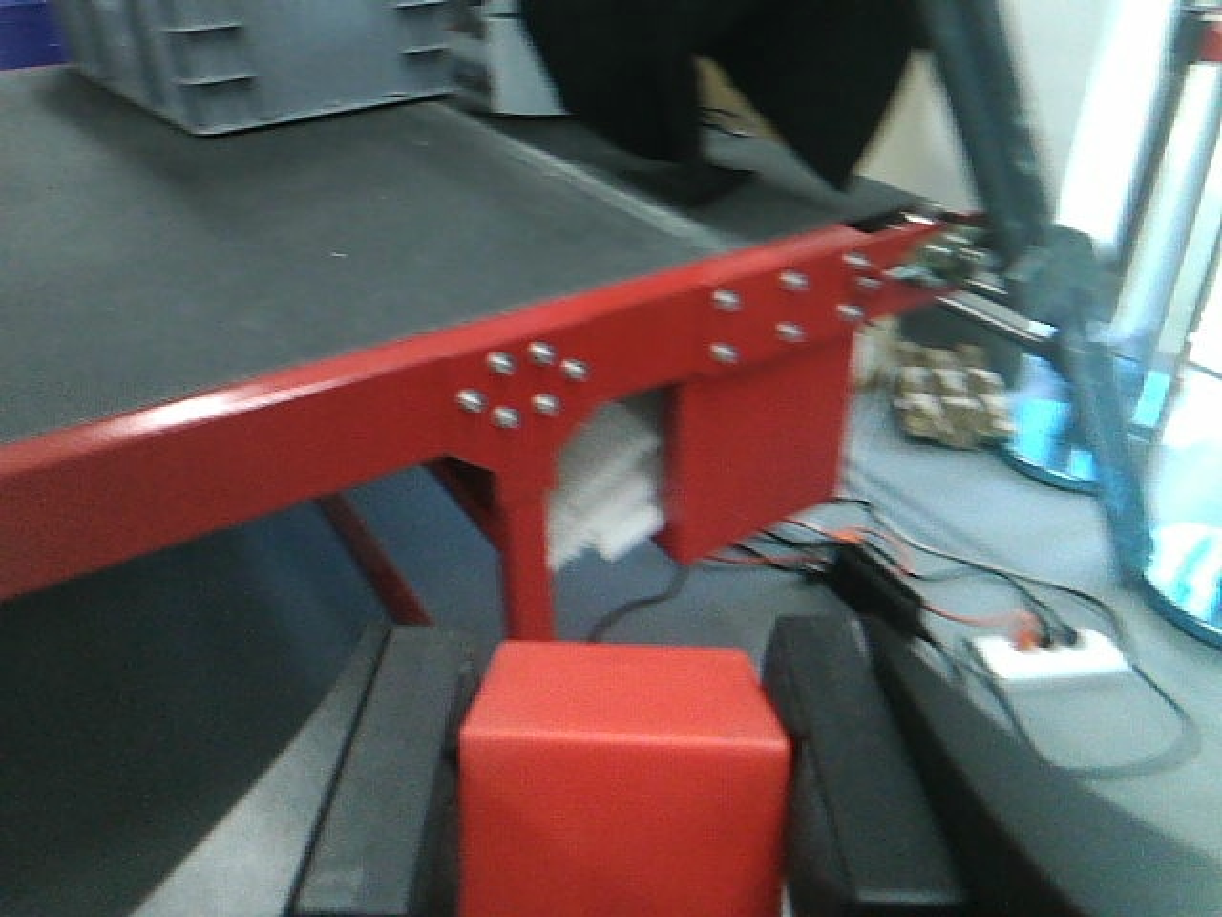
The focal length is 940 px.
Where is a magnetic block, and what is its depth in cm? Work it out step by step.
Pixel: (621, 774)
Edges: (459, 779), (787, 779)
Size in the image = 787 − 459 = 328 px
True size ≈ 3.2 cm
Depth = focal length × true size ÷ size in the image = 940 × 3.2 ÷ 328 = 9.2 cm
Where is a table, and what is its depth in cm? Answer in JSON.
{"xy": [251, 449], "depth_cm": 66.6}
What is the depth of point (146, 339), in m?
0.734
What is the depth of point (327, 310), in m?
0.777
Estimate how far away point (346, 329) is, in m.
0.750
